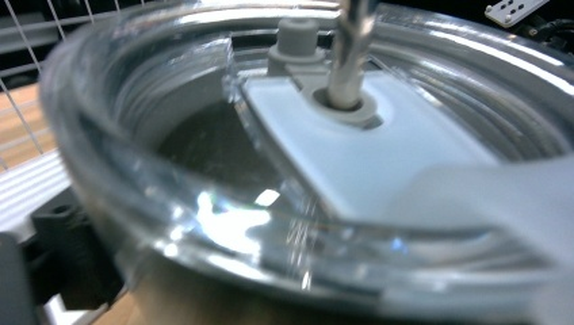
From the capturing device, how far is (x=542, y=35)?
29.9cm

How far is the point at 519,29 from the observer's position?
1.007ft

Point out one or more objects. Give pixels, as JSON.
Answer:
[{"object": "clear lid", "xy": [205, 203]}, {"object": "metal straw", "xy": [352, 56]}]

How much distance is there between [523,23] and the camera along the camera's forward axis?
0.304 metres
